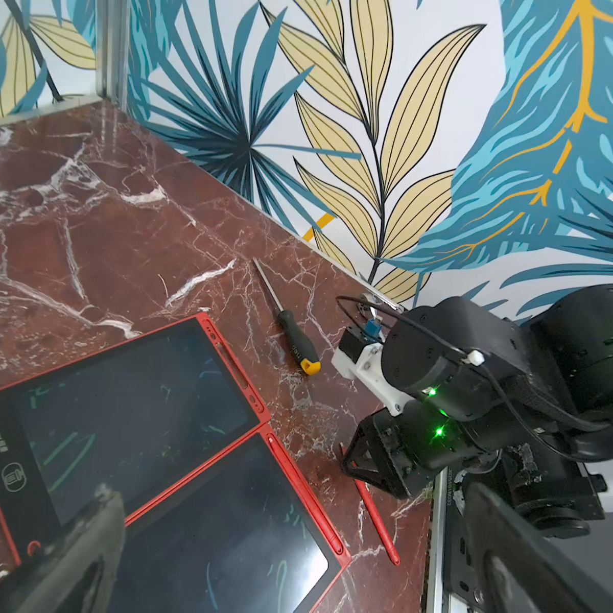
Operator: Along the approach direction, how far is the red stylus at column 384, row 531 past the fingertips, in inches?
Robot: 6.1 inches
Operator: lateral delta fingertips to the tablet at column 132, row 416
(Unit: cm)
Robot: left by 15.0 centimetres
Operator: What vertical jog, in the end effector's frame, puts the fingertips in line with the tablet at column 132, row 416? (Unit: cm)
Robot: down by 14.3 centimetres
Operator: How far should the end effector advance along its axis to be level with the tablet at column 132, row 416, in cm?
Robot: 18.0 centimetres
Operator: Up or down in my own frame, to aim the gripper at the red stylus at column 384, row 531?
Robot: down
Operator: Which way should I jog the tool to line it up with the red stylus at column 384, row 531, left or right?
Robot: right
